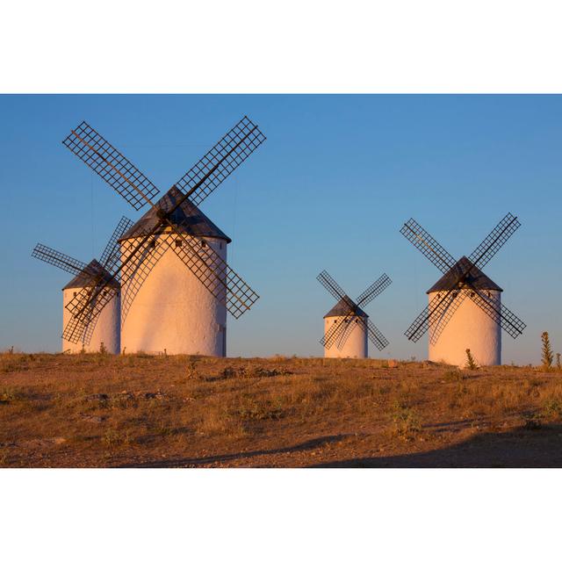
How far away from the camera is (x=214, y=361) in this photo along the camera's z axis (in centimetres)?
2461

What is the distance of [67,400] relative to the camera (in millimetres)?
17672

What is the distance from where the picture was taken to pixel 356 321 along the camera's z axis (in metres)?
49.8

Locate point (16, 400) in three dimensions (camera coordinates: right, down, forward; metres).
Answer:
(-5.87, 2.66, 17.66)

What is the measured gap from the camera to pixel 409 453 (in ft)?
43.7

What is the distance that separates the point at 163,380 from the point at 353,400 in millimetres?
5421

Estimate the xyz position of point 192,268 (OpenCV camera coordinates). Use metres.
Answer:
(-2.95, -0.43, 26.64)

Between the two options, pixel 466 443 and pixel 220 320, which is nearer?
pixel 466 443

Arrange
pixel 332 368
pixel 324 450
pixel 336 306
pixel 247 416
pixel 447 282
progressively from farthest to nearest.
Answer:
1. pixel 336 306
2. pixel 447 282
3. pixel 332 368
4. pixel 247 416
5. pixel 324 450

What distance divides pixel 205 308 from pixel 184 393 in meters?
8.58

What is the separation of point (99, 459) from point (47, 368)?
38.5 feet

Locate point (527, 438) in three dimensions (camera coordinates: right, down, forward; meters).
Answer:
(4.56, 2.92, 14.75)

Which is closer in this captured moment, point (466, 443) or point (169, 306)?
point (466, 443)

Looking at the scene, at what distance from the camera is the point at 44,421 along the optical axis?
16125mm

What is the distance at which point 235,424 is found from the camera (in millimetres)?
15695

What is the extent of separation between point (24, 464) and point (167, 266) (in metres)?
14.4

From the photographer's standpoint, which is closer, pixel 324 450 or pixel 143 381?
pixel 324 450

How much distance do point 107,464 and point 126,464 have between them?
11.8 inches

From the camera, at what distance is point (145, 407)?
17.1m

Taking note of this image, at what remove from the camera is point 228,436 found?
14.8 m

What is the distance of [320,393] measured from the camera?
60.3 ft

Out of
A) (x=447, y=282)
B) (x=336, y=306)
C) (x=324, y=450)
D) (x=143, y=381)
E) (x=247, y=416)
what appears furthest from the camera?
(x=336, y=306)

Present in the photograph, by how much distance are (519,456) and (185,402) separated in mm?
7506
